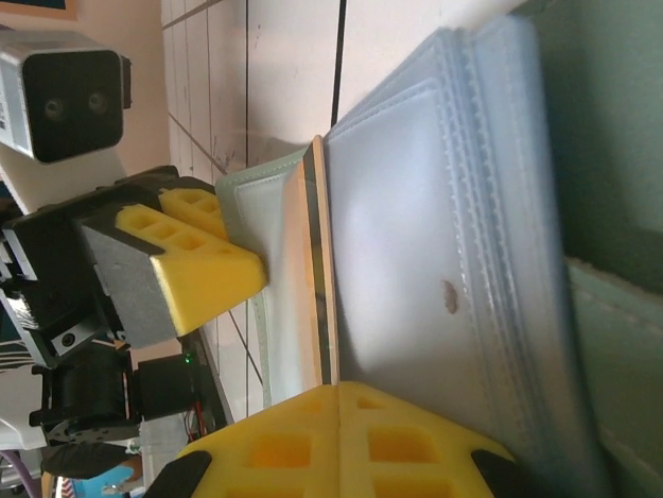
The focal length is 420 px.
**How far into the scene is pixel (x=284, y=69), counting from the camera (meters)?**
0.157 m

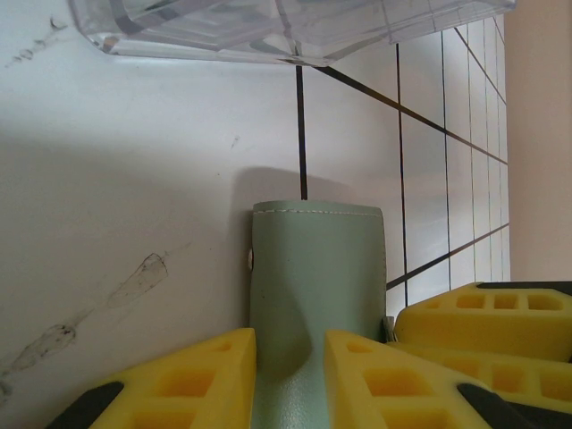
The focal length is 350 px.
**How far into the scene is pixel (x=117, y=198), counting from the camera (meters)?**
0.076 m

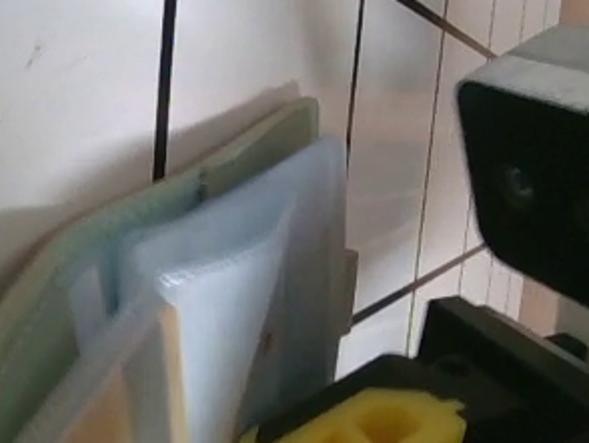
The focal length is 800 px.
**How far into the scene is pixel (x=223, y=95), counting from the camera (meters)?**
0.153 m

